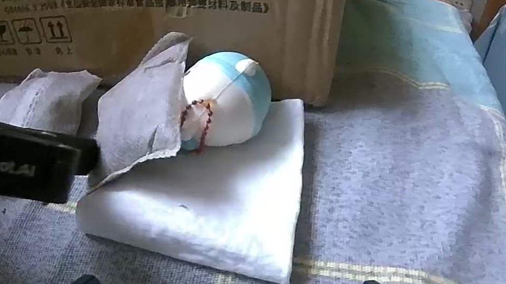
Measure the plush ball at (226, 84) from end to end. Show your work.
Actual size ≈ 4.7 cm
Opposite edges: (226, 51), (226, 146)
Apparent size = 146 - 51 = 95 px
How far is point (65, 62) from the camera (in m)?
0.232
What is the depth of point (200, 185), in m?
0.182
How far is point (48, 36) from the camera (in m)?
0.217
